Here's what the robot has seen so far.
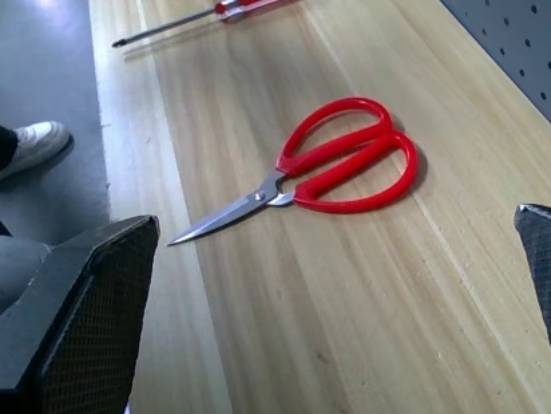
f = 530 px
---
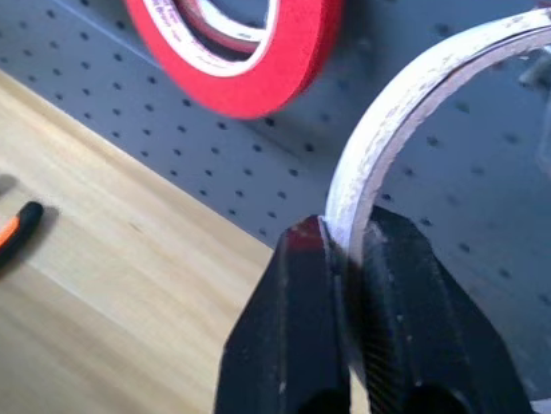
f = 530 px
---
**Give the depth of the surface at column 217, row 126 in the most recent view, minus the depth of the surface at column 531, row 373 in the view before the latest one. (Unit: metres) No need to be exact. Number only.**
0.07

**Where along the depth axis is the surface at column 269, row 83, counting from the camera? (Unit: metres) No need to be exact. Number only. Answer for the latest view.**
0.21

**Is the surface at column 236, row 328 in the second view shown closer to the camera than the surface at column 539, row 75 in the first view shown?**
Yes.

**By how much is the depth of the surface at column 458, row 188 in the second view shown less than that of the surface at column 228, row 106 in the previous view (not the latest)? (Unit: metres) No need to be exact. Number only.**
0.16

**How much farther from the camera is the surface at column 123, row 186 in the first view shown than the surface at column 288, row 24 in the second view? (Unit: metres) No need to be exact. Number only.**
0.19

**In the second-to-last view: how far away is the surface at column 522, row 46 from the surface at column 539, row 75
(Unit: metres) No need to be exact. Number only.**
0.02

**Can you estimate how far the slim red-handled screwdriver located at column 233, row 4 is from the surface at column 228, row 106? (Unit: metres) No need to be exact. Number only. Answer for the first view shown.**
0.12

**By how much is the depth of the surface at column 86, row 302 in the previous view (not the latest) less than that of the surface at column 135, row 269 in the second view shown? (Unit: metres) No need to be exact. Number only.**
0.26

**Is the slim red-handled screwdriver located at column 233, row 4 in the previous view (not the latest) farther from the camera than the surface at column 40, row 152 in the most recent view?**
Yes.

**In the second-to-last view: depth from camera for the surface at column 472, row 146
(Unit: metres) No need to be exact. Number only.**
0.32

